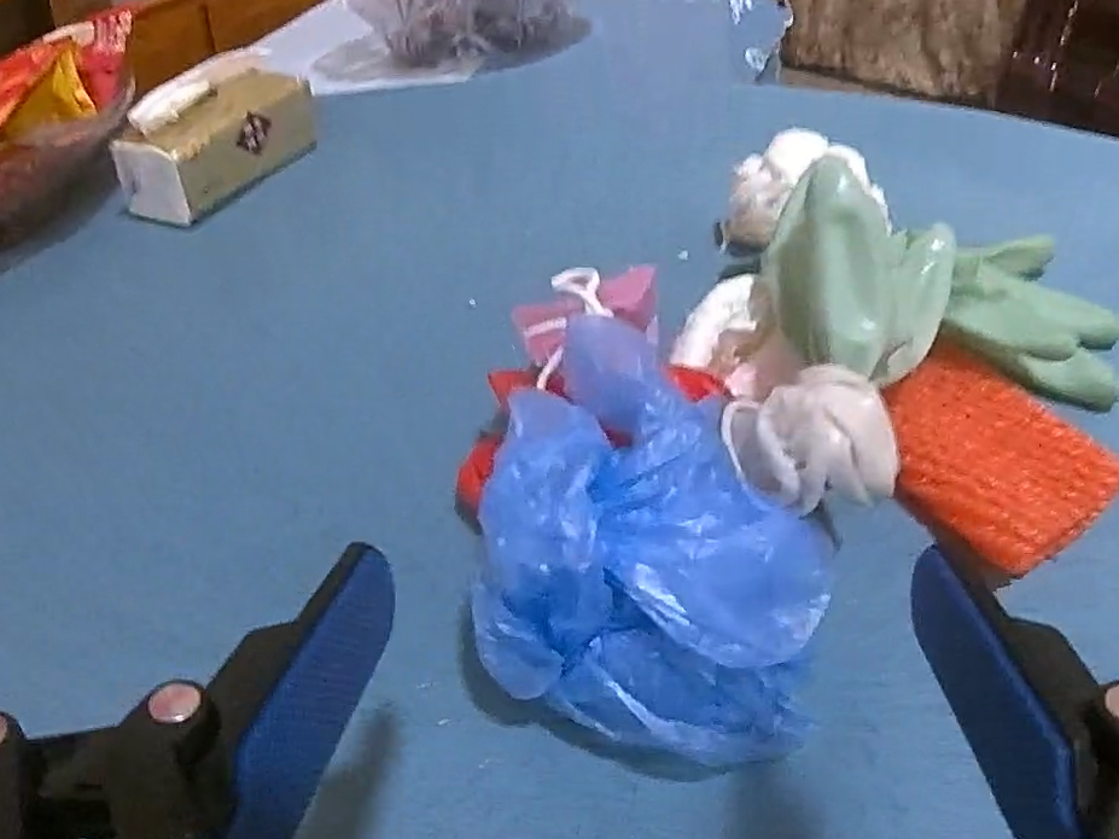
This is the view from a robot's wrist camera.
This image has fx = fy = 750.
> How wide do my fingers need to spread to hold the blue bag? I need it in inches. Leave out the unit.
3.1
> Work out whether the green glove @ <860, 296> or the blue bag is the more distant one.
green glove
